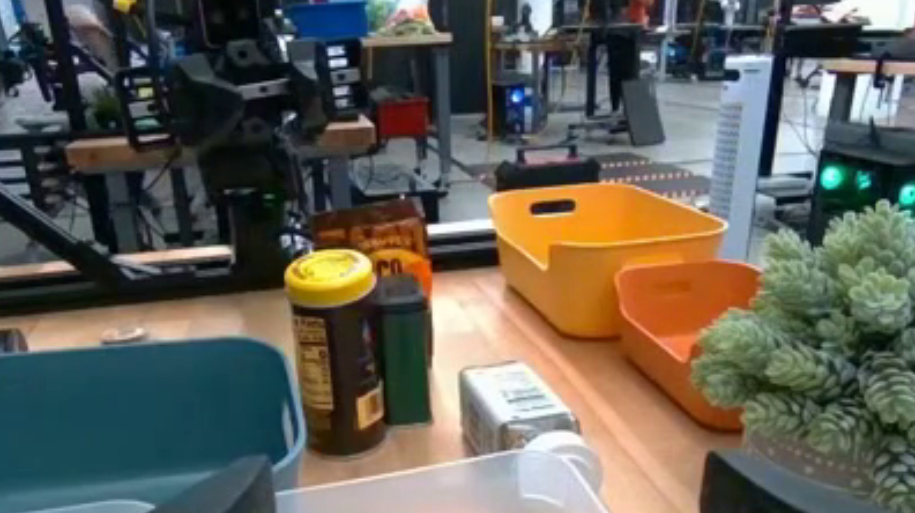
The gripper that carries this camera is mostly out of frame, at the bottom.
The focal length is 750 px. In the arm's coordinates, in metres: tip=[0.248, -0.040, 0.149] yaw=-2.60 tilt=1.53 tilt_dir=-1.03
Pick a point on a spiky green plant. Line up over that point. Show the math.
Spiky green plant: pixel (904, 357)
Spot straight below the gripper: below the picture
Offset right in the picture ~ 0.174 m
Offset up in the picture ~ 0.169 m
Picture right, in the arm's axes = (cos(yaw), sin(yaw)) = (cos(-2.60), sin(-2.60)) = (-0.857, -0.516)
Picture up, in the arm's axes = (-sin(yaw), cos(yaw)) = (0.516, -0.857)
Move = offset right * picture right + offset up * picture up = 0.174 * (-0.857, -0.516) + 0.169 * (0.516, -0.857) = (-0.062, -0.235) m
Goal = tip + move = (0.248, -0.040) + (-0.062, -0.235) = (0.186, -0.275) m
Distance to move = sqrt((-0.062)**2 + (-0.235)**2) = 0.243 m
Lined up before moving (within 0.02 m)? 0.243 >= 0.02, so no
